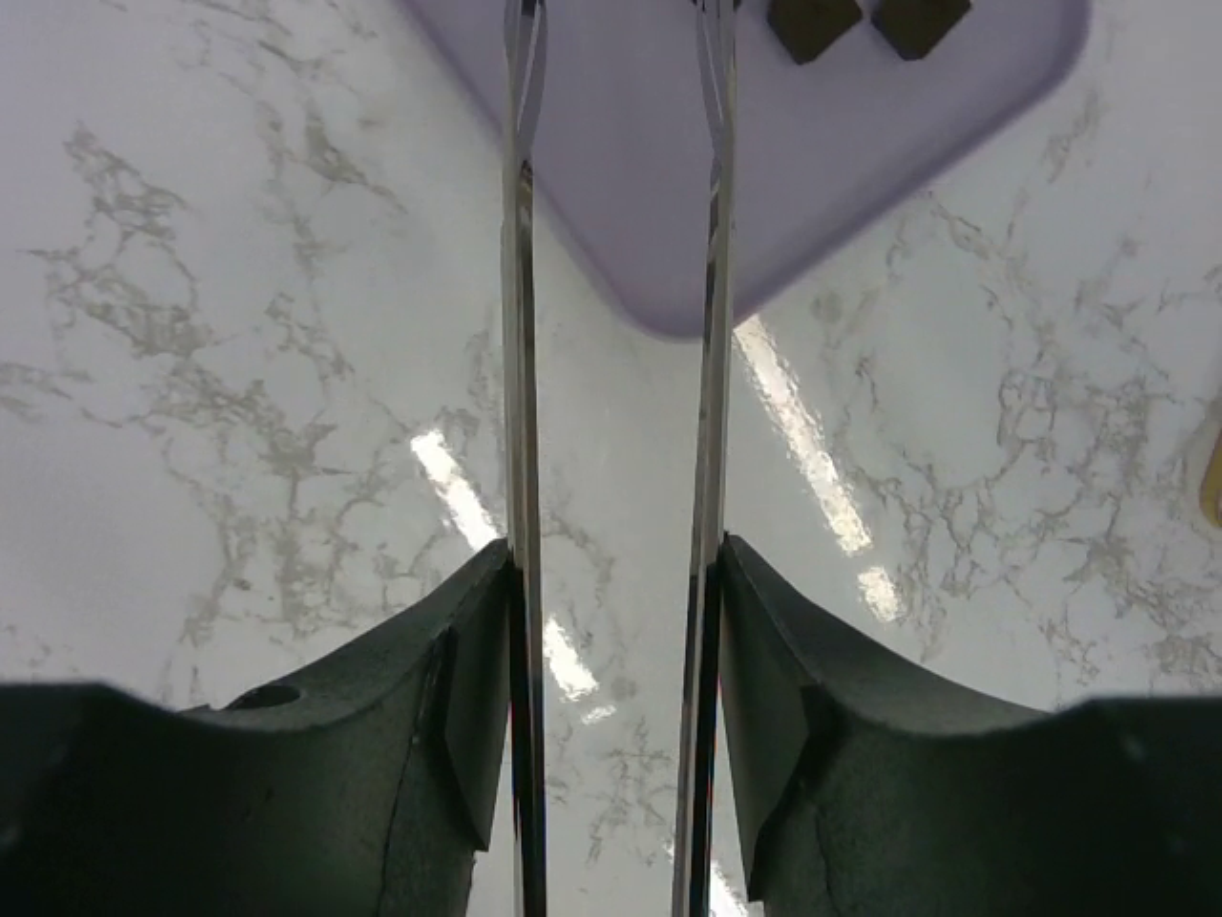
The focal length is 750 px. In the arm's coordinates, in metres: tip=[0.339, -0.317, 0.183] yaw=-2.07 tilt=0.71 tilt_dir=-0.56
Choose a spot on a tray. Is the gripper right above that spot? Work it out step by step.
Tray: pixel (846, 132)
Spot straight below the gripper: (595, 437)
Offset right in the picture ≈ 0.103 m
Offset up in the picture ≈ 0.123 m
Picture right, in the arm's axes = (cos(yaw), sin(yaw)) = (cos(-2.07), sin(-2.07)) = (-0.479, -0.878)
Picture up, in the arm's axes = (-sin(yaw), cos(yaw)) = (0.878, -0.479)
Move = offset right × picture right + offset up × picture up = 0.103 × (-0.479, -0.878) + 0.123 × (0.878, -0.479) = (0.059, -0.149) m
New position = tip + move = (0.339, -0.317) + (0.059, -0.149) = (0.398, -0.466) m
Length of the move = √(0.059² + (-0.149)²) = 0.160 m
Lined up (within 0.02 m)? 0.160 ≥ 0.02, so no
